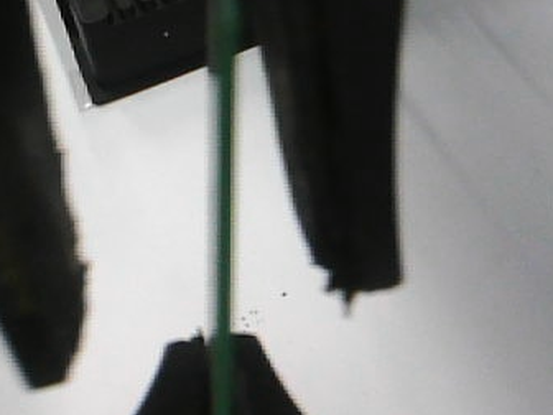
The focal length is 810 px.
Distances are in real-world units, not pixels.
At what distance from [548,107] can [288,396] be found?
25.5 cm

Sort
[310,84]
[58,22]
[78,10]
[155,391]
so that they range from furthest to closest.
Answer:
1. [58,22]
2. [78,10]
3. [155,391]
4. [310,84]

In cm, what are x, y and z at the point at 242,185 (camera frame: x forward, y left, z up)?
(31.2, 1.3, 0.9)

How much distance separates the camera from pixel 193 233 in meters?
0.302

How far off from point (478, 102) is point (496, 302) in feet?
0.282

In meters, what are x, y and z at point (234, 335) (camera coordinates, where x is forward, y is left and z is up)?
(0.114, 0.006, -0.018)

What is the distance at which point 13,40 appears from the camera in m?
0.068

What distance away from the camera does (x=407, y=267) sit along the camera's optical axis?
0.289 metres

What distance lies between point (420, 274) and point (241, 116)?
9.7cm

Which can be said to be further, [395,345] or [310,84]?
[395,345]

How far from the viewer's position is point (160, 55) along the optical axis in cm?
33.8

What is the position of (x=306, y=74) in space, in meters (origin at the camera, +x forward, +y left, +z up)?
(0.075, -0.003, 0.012)

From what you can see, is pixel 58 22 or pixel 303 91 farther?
pixel 58 22

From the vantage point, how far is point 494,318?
0.909ft

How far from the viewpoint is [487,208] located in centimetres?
30.0

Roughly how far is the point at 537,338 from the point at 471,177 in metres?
0.065

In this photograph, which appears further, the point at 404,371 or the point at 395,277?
the point at 404,371

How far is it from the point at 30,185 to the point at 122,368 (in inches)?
8.13

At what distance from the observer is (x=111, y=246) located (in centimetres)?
30.1

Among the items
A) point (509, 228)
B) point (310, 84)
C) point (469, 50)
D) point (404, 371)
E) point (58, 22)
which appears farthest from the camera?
point (58, 22)

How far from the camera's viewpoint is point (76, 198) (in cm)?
31.3

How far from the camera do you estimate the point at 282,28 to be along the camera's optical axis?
2.85 inches

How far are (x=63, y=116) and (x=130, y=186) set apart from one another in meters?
0.051
